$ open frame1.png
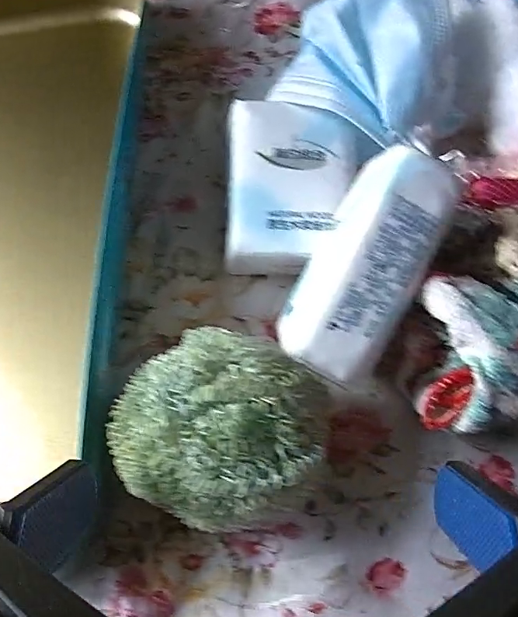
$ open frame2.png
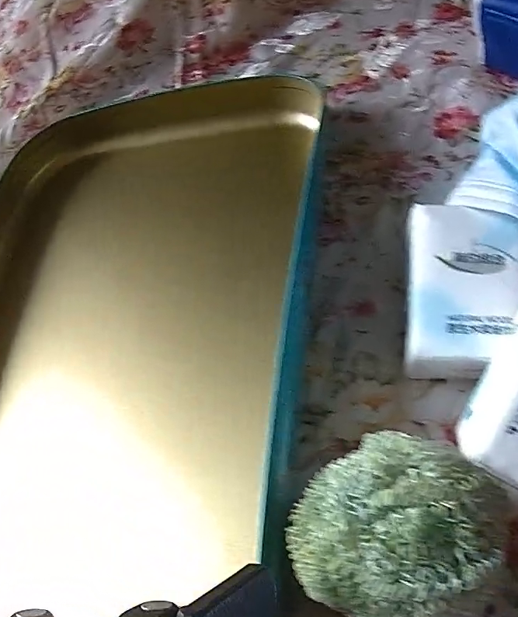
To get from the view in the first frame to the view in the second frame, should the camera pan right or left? left
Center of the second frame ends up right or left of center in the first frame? left
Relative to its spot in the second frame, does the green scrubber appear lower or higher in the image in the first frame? higher
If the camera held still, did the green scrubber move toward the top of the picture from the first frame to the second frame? no
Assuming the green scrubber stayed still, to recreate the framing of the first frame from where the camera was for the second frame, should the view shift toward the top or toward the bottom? toward the bottom
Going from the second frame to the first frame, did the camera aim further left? no
